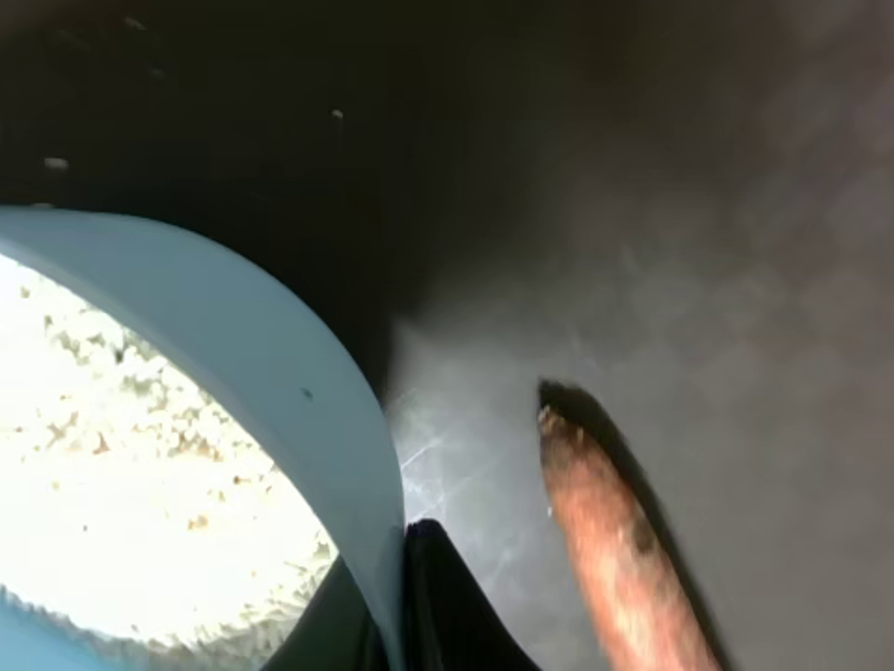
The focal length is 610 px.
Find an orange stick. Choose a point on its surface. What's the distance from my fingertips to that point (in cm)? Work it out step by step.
Where the fingertips would meet: pixel (385, 550), depth ≈ 9.5 cm
Orange stick: pixel (645, 623), depth ≈ 12.8 cm
Ahead = object depth - fingertip depth = 12.8 - 9.5 = 3.3 cm
Right of the fingertips ≈ 5.5 cm
Down from the fingertips ≈ 2.7 cm
Distance = √(ahead² + right² + down²) = √(3.3² + 5.5² + 2.7²) = 7.0 cm
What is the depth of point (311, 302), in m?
0.123
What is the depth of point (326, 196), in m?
0.116
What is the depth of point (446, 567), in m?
0.074
